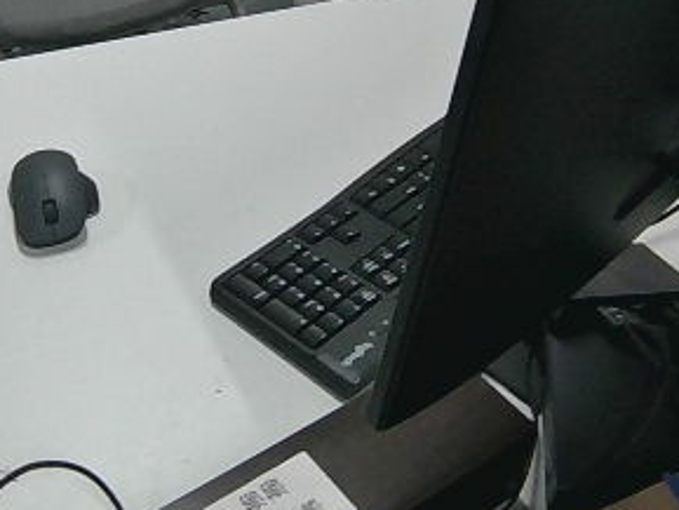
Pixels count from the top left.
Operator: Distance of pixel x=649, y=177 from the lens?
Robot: 64.3 cm
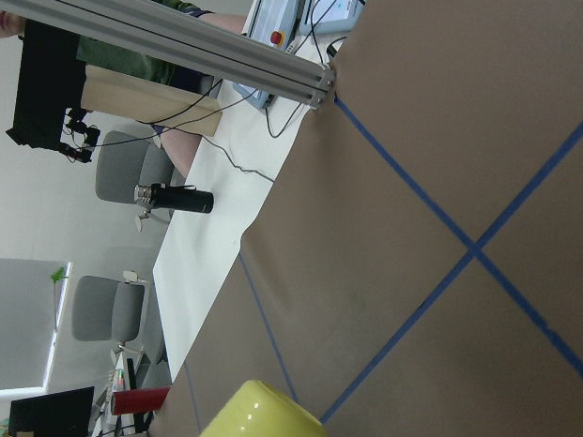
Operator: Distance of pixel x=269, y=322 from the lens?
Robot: 79.4 cm
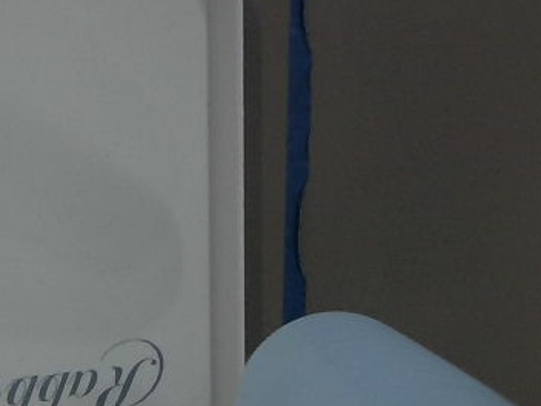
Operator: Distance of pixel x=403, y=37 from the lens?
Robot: 29.9 cm
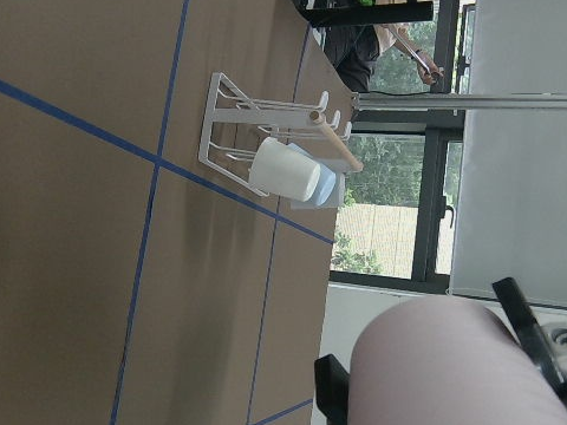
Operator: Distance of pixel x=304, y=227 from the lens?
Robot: 119.6 cm
